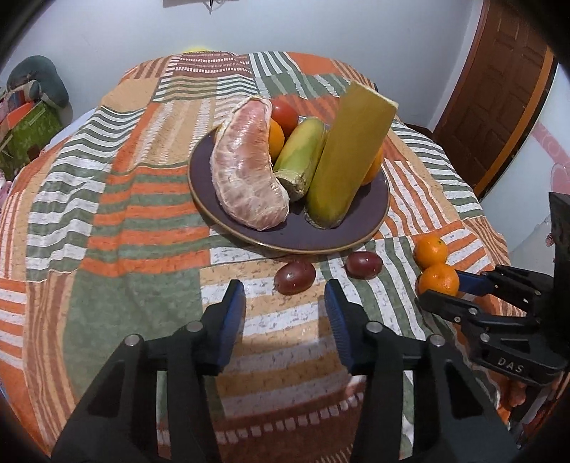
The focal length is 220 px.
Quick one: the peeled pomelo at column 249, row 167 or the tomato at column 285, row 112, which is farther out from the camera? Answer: the tomato
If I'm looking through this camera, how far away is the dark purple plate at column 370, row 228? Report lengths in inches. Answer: 6.6 inches
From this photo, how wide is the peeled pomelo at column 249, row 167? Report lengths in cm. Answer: 4.4 centimeters
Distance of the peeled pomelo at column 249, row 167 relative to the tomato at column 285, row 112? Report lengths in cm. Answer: 10.4 centimeters
